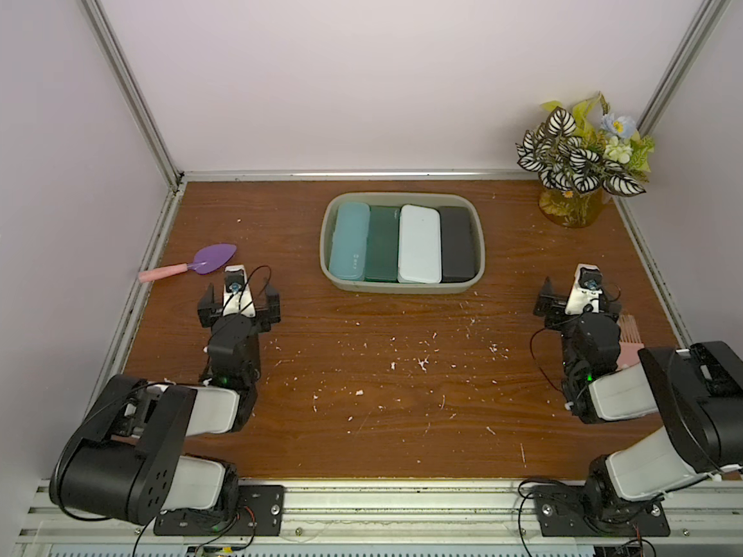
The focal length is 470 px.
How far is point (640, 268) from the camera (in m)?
1.063
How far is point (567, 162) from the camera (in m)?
0.916
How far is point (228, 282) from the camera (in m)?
0.754
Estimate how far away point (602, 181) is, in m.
0.921
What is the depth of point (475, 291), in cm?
100.6
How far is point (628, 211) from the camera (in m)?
1.217
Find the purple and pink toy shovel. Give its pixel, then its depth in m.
(211, 257), 1.078 m
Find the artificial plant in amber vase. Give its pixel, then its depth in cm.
(580, 154), 88.8 cm
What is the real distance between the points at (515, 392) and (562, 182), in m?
0.411
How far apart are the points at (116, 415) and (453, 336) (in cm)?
64.3
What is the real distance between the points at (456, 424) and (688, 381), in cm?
44.1
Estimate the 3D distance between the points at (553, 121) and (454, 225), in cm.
30.3
